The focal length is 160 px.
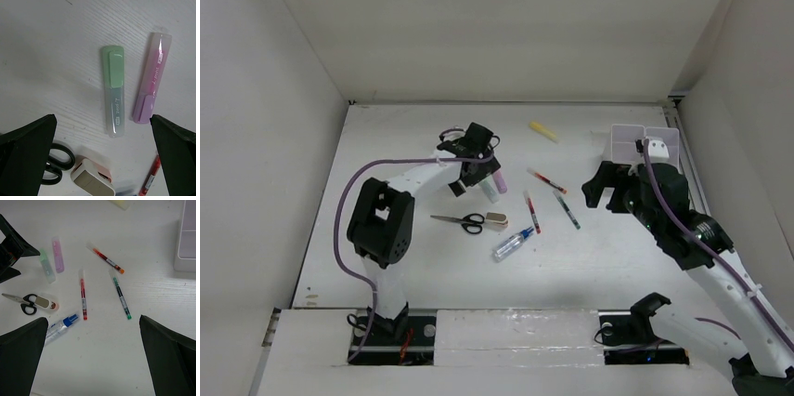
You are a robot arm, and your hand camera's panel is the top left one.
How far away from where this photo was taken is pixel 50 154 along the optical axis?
8.47 inches

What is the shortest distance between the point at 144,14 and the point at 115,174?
23.0cm

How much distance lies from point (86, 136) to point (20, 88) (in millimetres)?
99

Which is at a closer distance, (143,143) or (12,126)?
(12,126)

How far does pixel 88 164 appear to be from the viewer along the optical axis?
0.22 metres

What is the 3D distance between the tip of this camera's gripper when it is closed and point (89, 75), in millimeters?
61

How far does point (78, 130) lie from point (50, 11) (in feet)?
0.46

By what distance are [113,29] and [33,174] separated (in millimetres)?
154

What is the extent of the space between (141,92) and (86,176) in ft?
0.42

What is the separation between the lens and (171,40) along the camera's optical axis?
189mm

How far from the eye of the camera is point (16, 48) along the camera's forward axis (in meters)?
0.16

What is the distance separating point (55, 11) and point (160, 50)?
0.396 ft

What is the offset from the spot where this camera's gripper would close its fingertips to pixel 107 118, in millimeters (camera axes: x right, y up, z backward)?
(8, -8, -62)

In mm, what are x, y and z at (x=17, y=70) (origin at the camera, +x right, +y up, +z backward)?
(-83, 29, -172)

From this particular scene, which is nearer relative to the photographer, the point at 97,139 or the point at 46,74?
the point at 46,74

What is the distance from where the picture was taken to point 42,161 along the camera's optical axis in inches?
4.82

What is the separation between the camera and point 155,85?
198 mm

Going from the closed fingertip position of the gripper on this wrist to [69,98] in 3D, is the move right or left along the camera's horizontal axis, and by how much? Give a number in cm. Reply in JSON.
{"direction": "left", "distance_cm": 3.9}

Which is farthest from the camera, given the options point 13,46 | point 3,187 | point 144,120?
point 144,120

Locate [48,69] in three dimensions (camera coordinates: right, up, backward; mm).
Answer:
(-53, 31, -177)

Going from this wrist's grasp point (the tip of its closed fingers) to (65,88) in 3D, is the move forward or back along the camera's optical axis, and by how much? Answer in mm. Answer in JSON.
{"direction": "forward", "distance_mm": 39}

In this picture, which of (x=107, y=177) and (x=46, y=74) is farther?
(x=107, y=177)

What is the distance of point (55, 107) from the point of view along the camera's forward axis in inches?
7.63

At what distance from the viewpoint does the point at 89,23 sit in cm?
16.8

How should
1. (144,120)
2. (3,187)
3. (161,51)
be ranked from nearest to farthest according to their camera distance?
(3,187) → (161,51) → (144,120)

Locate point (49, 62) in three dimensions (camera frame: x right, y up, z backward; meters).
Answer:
(-0.052, 0.038, -0.175)

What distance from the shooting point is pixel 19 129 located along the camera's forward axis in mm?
105
